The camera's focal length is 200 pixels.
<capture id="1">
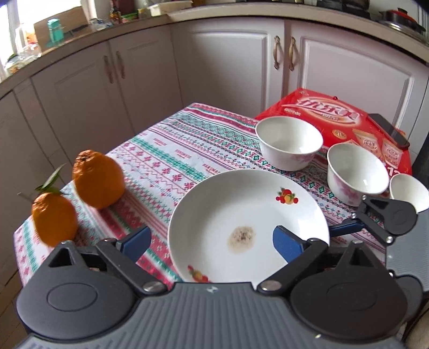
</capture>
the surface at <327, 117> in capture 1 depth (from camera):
0.447 m
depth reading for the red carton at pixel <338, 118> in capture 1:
0.445 m
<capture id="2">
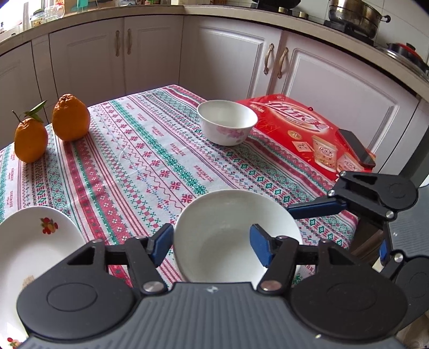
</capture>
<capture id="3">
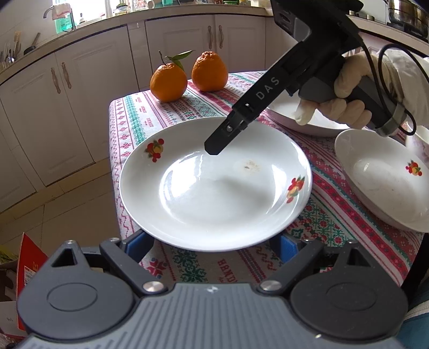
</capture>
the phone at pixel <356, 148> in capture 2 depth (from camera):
0.464 m
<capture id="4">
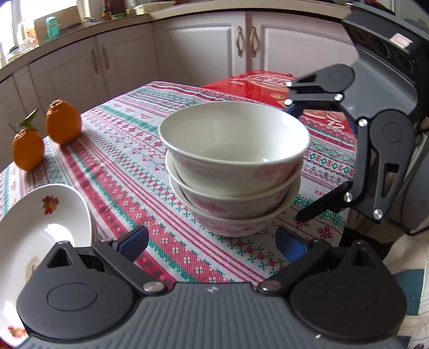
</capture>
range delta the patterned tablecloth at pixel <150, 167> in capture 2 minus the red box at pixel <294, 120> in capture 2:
-0.211 m
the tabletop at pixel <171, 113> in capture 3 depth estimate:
0.344 m
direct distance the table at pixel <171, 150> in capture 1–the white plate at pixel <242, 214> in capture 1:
0.189 m
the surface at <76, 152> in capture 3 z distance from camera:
0.913 m
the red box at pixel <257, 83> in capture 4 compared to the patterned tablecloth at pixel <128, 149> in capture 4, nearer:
The patterned tablecloth
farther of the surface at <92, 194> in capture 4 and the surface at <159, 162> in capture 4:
The surface at <159, 162> in capture 4
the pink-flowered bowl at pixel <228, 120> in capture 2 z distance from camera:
0.390 m
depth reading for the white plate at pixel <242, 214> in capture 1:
0.259 m
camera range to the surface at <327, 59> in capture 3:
0.124 m
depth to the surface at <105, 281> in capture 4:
0.054 m
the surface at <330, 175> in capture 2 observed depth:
0.372 m
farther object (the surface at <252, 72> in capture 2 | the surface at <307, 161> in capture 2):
The surface at <252, 72> in capture 2
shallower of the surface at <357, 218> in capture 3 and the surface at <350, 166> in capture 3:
The surface at <357, 218> in capture 3
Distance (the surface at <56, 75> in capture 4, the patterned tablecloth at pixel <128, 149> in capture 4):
0.832 m
